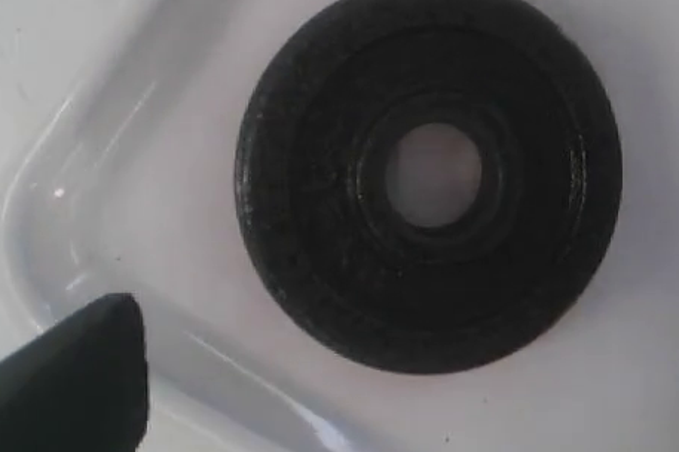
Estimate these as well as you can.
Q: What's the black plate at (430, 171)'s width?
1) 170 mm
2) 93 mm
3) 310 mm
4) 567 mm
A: 2)
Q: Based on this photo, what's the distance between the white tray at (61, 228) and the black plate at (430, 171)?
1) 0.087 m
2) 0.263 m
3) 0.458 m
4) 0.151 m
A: 1)
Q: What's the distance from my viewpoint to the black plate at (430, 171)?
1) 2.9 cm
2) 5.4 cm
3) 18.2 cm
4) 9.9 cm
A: 3)
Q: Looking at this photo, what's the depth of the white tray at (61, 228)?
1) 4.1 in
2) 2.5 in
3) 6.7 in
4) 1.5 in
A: 3)
